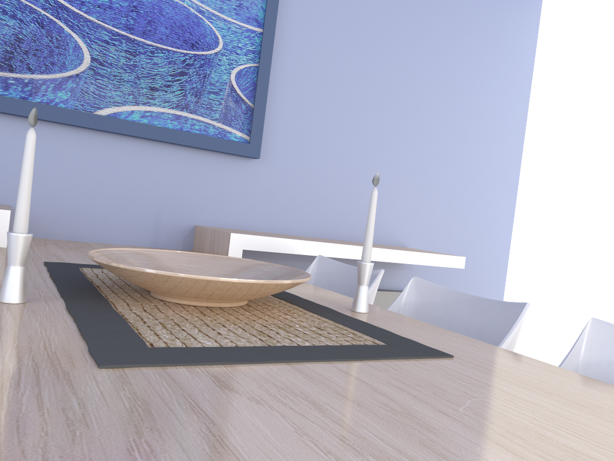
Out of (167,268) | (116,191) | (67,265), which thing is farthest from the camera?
(116,191)

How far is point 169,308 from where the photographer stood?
1.05 meters

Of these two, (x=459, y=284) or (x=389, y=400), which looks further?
(x=459, y=284)

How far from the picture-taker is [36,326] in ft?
2.63

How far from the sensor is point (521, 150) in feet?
11.7

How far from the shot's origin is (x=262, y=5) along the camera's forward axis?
8.24ft

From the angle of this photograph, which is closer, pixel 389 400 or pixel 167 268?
pixel 389 400

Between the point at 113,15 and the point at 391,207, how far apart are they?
1730 millimetres

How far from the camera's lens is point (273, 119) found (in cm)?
266

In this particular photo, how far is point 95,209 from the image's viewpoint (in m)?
2.29

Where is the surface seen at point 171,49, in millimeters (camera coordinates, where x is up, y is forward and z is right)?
(790, 2322, -591)

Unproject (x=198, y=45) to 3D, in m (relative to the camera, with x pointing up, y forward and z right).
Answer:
(0.82, 2.38, -0.48)

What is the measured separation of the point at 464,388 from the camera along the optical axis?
29.5 inches

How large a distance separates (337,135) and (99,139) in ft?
3.95

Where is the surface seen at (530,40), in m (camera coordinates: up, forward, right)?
(1.26, 3.52, 1.48)

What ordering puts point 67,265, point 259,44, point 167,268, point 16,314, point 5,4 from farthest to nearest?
point 259,44
point 5,4
point 67,265
point 167,268
point 16,314

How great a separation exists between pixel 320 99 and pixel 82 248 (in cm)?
142

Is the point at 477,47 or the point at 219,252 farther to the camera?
the point at 477,47

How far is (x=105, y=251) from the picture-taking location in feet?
4.05

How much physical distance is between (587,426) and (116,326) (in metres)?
0.68

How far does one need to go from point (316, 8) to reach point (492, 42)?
4.21ft

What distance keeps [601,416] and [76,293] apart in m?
0.94

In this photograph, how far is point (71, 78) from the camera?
2.14 meters
